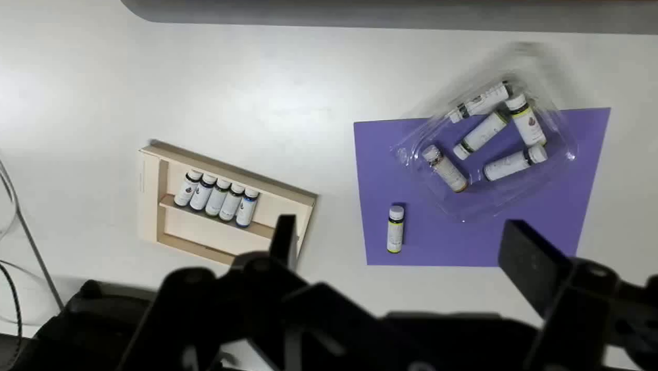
Q1. Quick sanity check: the small whitish bottle located at (x=395, y=230) more than 40 cm out from the camera?
A1. yes

Q2. I need to know if point (x=358, y=249) is closer than 36 cm to the camera.
A2. no

Q3. Let me check the distance from the small whitish bottle located at (x=395, y=230) to point (x=462, y=240). Report lengths in centimetres. Round it.
A3. 12 cm

Q4. Not the pixel distance, the real one: how far is the purple mat located at (x=436, y=253) from point (x=217, y=33) in centimetres? Round it.
A4. 47 cm

